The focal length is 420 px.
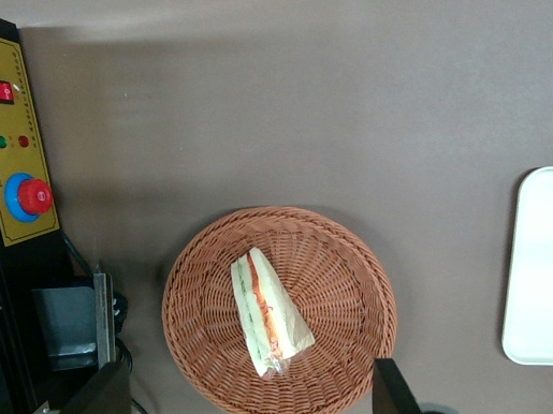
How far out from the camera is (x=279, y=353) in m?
0.442

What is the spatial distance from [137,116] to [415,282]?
1.367 ft

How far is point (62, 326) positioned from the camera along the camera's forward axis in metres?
0.539

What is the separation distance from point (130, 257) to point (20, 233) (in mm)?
131

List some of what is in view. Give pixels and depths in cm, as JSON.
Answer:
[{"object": "sandwich", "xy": [265, 314], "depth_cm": 46.9}]

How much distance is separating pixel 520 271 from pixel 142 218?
19.69 inches

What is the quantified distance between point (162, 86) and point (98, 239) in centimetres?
22.4

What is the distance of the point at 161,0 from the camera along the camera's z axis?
51.8cm

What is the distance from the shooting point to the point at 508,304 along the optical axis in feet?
1.707

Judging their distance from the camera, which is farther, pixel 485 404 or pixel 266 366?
pixel 485 404

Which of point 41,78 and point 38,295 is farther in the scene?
point 41,78

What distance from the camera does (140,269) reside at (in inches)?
22.85

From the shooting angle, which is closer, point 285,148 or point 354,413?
point 285,148

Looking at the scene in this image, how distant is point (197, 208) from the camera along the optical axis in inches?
21.86

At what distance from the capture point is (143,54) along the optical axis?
1.741 ft

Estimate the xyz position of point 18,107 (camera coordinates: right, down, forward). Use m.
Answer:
(-0.303, -0.116, 0.517)

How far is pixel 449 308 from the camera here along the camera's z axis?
53.5 cm

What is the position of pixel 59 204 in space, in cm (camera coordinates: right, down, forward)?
(-28.9, -0.3, 57.8)
